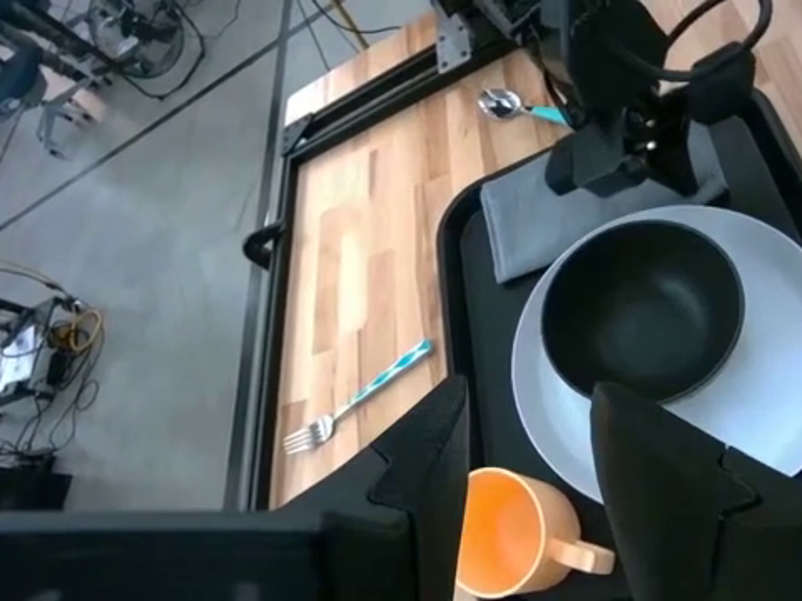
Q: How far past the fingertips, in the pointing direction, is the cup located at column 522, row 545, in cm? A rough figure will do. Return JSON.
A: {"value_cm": 24}
